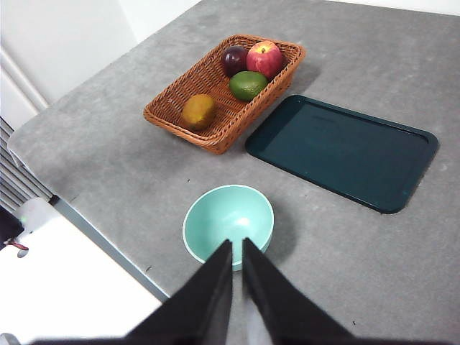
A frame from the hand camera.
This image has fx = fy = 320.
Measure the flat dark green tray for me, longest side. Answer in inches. 11 inches
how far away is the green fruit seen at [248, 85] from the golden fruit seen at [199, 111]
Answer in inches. 4 inches
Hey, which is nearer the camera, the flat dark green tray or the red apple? the flat dark green tray
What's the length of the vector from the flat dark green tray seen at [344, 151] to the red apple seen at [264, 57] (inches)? 9 inches
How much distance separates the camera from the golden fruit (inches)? 22 inches
